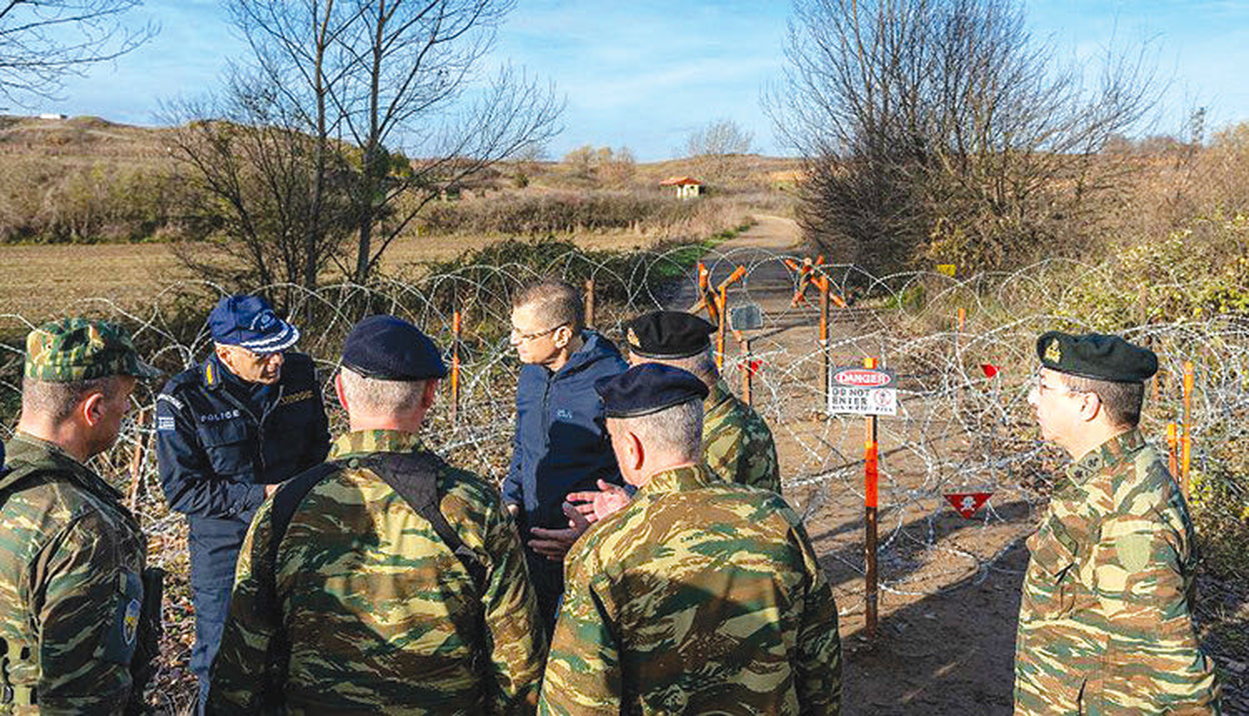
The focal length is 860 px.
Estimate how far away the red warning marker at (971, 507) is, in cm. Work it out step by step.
Edges: (944, 496), (992, 494)
Real span parallel to the image plane ≈ 26.4 cm
Apparent span = sqrt((992 - 944)^2 + (496 - 494)^2) = 48 px
Distance = focal length * real span / apparent span = 860 * 26.4 / 48 = 473.0 cm
